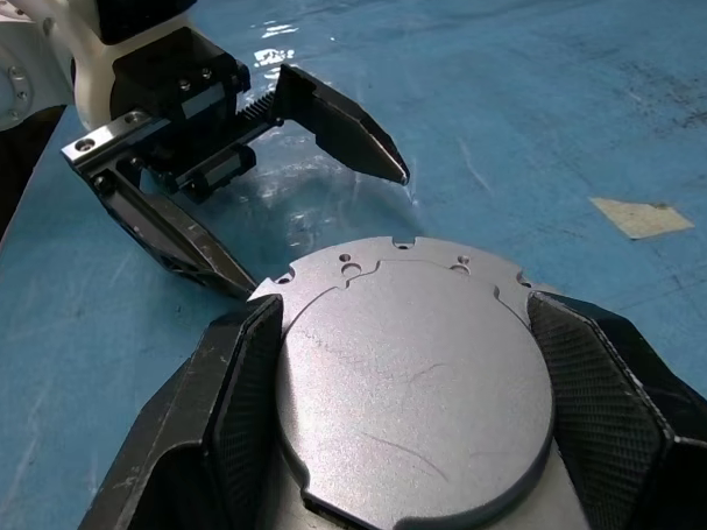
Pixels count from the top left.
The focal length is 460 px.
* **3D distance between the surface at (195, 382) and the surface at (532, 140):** 24.2 cm
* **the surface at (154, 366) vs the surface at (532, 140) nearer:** the surface at (154, 366)
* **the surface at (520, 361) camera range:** 8.6 cm
